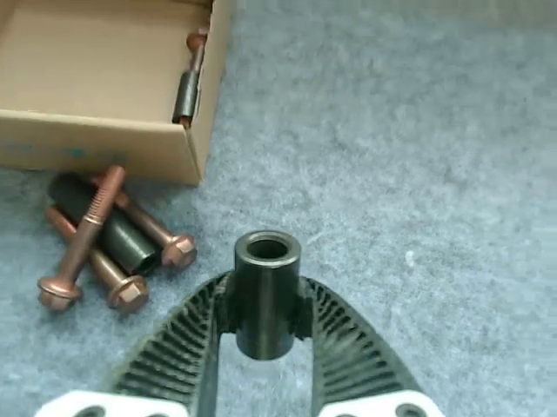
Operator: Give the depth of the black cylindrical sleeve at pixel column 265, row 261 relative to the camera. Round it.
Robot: 4 inches
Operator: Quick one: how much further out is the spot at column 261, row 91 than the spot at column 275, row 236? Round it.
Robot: 6 inches
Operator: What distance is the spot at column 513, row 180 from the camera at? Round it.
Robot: 10 inches
